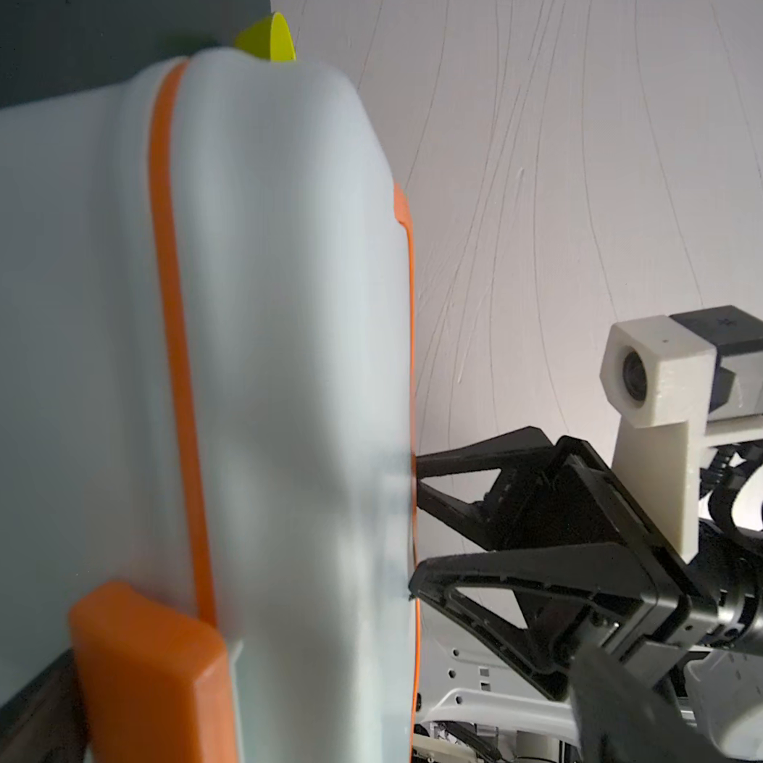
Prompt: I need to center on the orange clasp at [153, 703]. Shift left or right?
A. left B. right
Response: A

